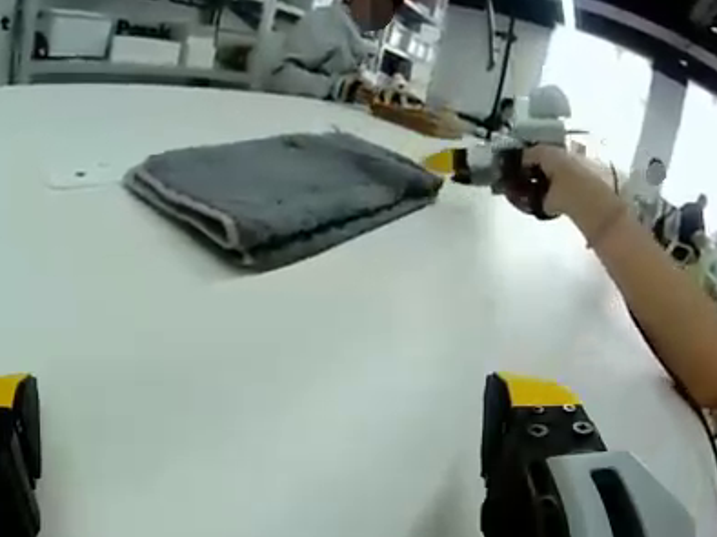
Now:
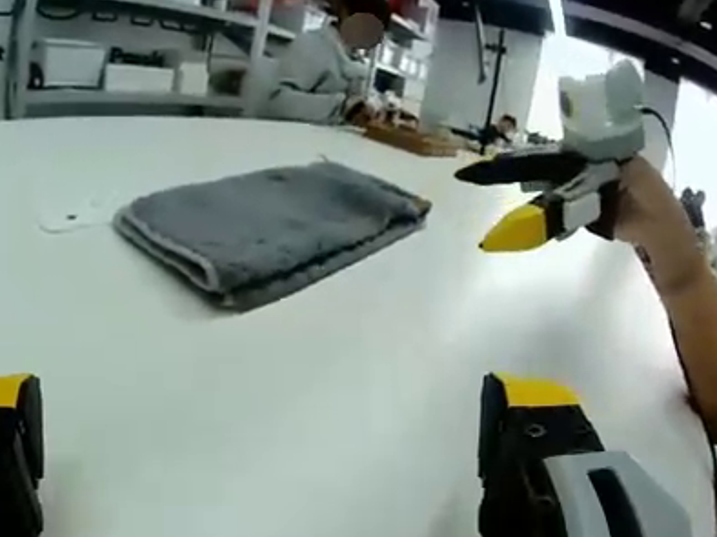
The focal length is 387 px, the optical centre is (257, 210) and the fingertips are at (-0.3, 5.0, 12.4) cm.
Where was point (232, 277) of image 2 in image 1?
[251, 235]
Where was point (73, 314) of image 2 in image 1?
[81, 271]
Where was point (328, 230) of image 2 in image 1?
[345, 196]
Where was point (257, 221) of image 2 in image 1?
[274, 183]
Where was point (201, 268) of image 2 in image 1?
[220, 224]
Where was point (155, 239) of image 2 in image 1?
[170, 196]
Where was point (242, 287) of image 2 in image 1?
[261, 247]
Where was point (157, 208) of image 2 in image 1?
[171, 166]
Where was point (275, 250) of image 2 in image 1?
[295, 210]
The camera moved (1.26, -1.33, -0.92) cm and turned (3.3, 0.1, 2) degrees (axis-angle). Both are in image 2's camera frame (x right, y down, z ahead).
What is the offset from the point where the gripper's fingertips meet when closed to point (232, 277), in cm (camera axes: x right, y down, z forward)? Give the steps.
Same point in image 1: (251, 235)
Lens distortion: small
Corrected for the turn = (251, 235) rotated by (-3.3, -0.1, -2) degrees = (252, 258)
Shift in x = 252 - 232 = 20 px
Pixels from centre = 252 - 257 = -5 px
Depth = (focal length * move right - pixels from centre * move ahead) / shift = (387 * 1.26 - (-5) * (-0.92)) / 20 = (487.62 - 4.6) / 20 = 483.02 / 20 = 24.2 cm
Right of the camera = (x - centre x) * depth / focal length = (232 - 257) * 24.2 / 387 = -1.6 cm
Down from the camera = (y - centre y) * depth / focal length = (277 - 210) * 24.2 / 387 = 4.2 cm
From the fingertips = (right, down, depth) - fingertips = (-1.6, 4.2, 24.2) - (-0.3, 5.0, 12.4) = (-1.3, -0.8, 11.8) cm
Is that point where the fingertips would close? no
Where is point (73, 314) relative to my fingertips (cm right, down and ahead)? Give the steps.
Same point in image 1: (81, 271)
Lens distortion: too large to triangulate
Estimated depth ≈ 20.7 cm
Right of the camera ≈ -11.0 cm
Down from the camera ≈ 6.2 cm
From the fingertips = (right, down, depth) - fingertips = (-11.0, 6.2, 20.7) - (-0.3, 5.0, 12.4) = (-10.7, 1.2, 8.3) cm
Is that point where the fingertips would close? no
